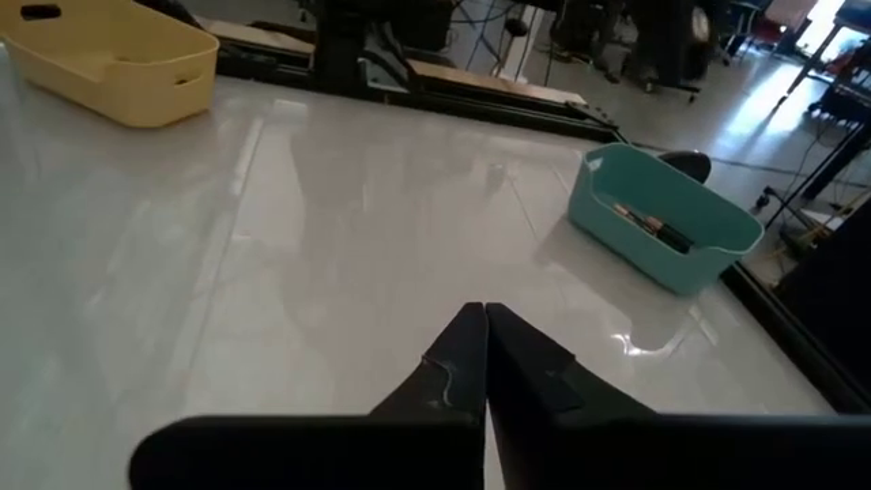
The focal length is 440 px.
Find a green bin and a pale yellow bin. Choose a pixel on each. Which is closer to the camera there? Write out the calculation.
Green bin: at (623, 177), depth ≈ 45.9 cm
Pale yellow bin: at (98, 46), depth ≈ 40.7 cm
Comparison: 40.7 < 45.9
Closer: pale yellow bin
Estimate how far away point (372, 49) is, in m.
0.511
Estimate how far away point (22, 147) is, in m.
0.314
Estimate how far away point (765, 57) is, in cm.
479.8
